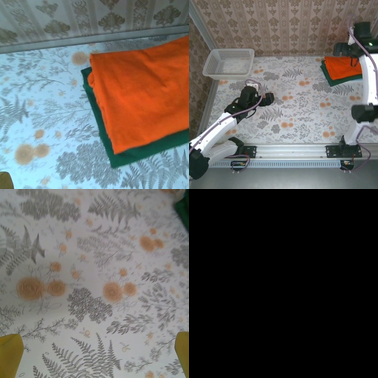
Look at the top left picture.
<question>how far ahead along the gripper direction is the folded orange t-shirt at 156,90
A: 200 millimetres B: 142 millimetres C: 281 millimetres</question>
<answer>C: 281 millimetres</answer>
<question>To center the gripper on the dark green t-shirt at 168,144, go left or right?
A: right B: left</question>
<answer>A: right</answer>
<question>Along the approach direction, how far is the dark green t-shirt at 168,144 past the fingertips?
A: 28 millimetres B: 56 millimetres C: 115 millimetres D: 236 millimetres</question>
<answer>D: 236 millimetres</answer>
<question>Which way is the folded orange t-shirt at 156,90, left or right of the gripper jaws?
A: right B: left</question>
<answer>A: right</answer>
